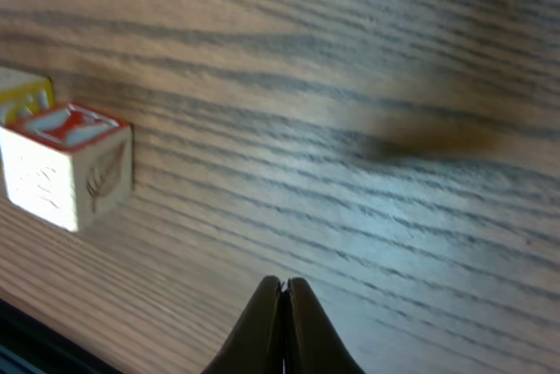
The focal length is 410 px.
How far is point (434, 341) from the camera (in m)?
0.134
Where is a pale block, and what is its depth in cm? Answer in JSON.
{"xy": [67, 146], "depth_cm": 12.6}
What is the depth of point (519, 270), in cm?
11.3
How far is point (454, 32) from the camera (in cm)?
9.6
